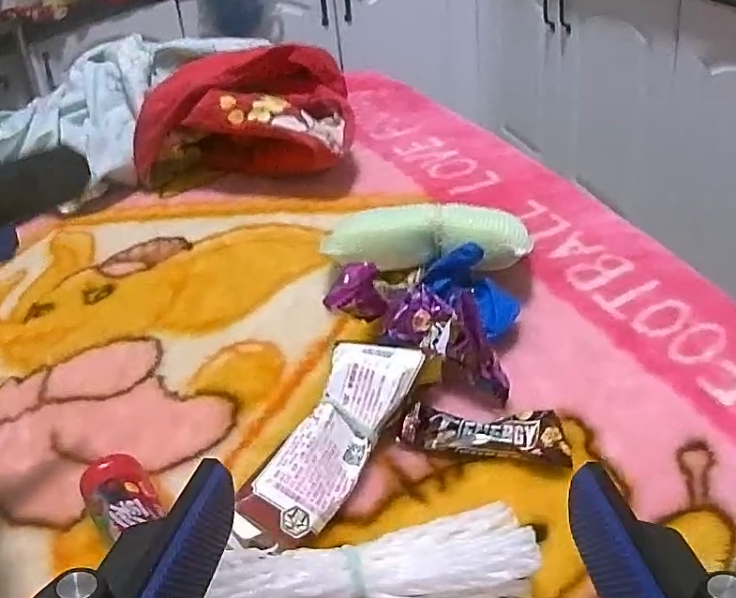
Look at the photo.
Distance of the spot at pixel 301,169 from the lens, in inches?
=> 19.6
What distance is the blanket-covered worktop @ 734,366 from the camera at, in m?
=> 0.281
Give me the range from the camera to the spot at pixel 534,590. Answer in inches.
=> 7.9
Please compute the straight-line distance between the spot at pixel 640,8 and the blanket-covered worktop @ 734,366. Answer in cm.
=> 87.0
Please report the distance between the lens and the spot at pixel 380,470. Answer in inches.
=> 10.3
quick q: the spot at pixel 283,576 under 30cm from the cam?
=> yes
